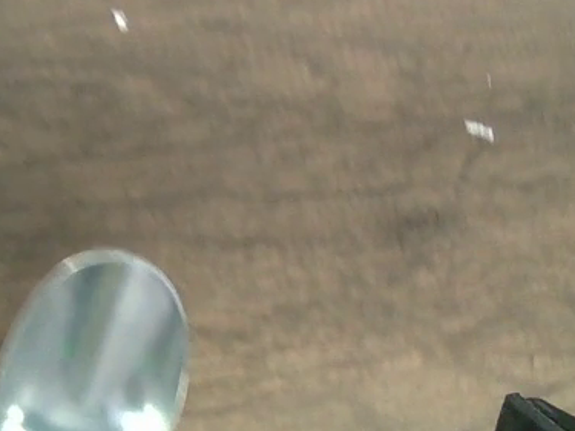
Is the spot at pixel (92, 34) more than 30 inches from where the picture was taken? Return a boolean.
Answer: false
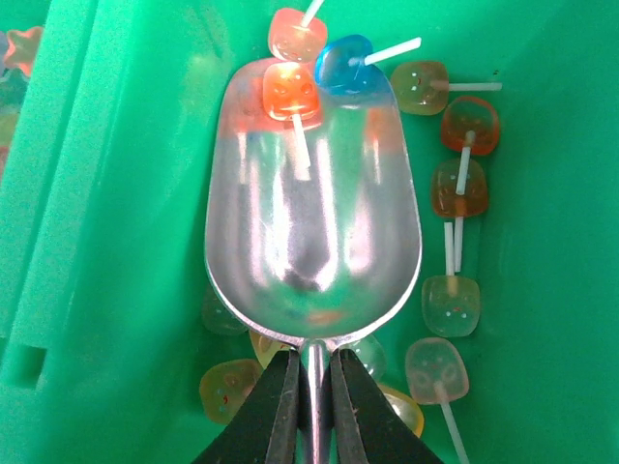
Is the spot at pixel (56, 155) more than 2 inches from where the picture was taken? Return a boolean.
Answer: true
